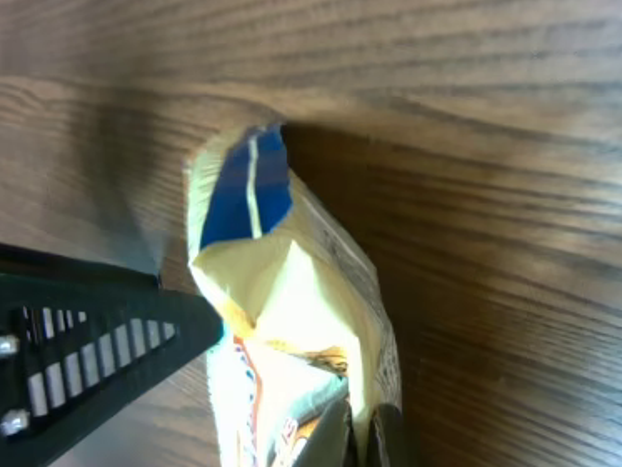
- The spot at pixel (x=170, y=60) to the spot at pixel (x=20, y=140), how far in centimetres?
= 17.3
- The spot at pixel (x=574, y=356) is how far from the spot at pixel (x=511, y=227) in centimetres?
= 4.0
- The spot at pixel (x=20, y=140) is how far from the camera in centimetres?
= 35.7
- Which is farther from the spot the photo was taken from, the spot at pixel (x=170, y=60) or the spot at pixel (x=511, y=227)?
= spot at pixel (x=170, y=60)
- Say whether the spot at pixel (x=554, y=302) is located less than 31 centimeters from the camera that shot this.
= Yep.
- Which one is more distant from the lens: the spot at pixel (x=574, y=356) or the spot at pixel (x=127, y=87)?
= spot at pixel (x=127, y=87)
